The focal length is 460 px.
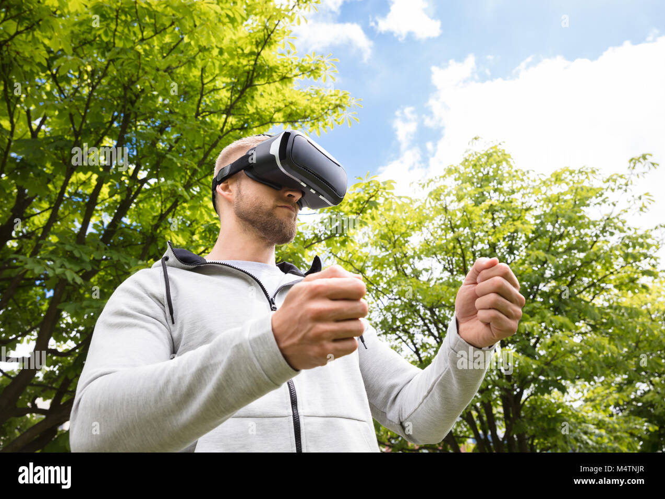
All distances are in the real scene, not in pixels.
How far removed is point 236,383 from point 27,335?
681cm

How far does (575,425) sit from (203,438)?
10.5 m

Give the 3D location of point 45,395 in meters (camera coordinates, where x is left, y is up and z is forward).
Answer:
(4.38, -2.23, 7.01)

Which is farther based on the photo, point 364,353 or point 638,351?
point 638,351

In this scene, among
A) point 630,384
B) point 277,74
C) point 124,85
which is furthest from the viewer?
point 630,384

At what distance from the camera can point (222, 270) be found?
2.02m

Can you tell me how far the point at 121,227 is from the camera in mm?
5949

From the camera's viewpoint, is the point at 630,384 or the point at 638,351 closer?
the point at 638,351

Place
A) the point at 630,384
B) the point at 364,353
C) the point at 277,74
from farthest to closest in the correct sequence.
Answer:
the point at 630,384
the point at 277,74
the point at 364,353

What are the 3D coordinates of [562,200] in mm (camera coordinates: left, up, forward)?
(-5231, 1108, 10492)

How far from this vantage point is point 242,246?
226 cm

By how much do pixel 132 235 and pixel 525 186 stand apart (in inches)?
352

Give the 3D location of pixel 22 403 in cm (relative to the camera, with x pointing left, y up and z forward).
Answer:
(525, -260, 779)

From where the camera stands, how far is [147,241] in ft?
19.4

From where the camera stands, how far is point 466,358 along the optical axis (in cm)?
163

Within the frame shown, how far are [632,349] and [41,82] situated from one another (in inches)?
469

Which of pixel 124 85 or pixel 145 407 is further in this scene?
pixel 124 85

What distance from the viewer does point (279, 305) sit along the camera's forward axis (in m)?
2.00

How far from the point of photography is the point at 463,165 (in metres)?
11.4

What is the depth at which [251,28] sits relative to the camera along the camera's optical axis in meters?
6.31

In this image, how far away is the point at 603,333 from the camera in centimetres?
984

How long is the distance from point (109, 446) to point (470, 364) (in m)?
1.16

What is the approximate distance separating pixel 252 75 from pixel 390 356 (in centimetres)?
495
